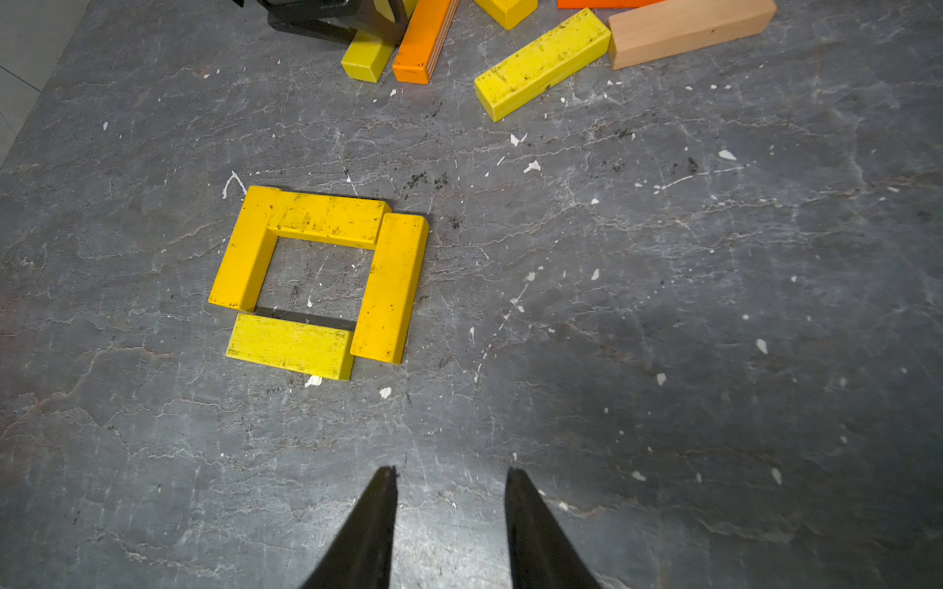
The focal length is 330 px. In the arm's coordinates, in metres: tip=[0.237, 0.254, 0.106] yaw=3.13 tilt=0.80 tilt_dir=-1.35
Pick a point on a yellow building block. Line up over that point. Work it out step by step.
Yellow building block: pixel (381, 330)
Going straight down, the gripper lands at: (495, 446)
Gap right in the picture ≈ -0.066 m
Gap up in the picture ≈ 0.060 m
Picture right, in the arm's axes = (cos(yaw), sin(yaw)) = (cos(3.13), sin(3.13)) = (-1.000, 0.012)
Picture up, in the arm's axes = (-sin(yaw), cos(yaw)) = (-0.012, -1.000)
Move = gap right × picture right + gap up × picture up = -0.066 × (-1.000, 0.012) + 0.060 × (-0.012, -1.000) = (0.065, -0.061) m
Target = tip + move = (0.237, 0.254) + (0.065, -0.061) = (0.302, 0.193) m
Length of the move = √(0.065² + (-0.061)²) = 0.089 m
Lined up already (within 0.02 m)? 0.089 ≥ 0.02, so no
